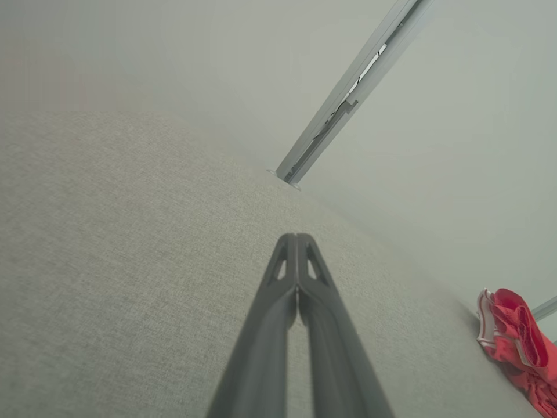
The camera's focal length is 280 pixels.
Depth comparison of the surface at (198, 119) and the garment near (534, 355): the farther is the surface at (198, 119).
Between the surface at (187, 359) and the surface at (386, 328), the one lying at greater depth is the surface at (386, 328).
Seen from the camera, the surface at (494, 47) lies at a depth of fifty-seven centimetres.
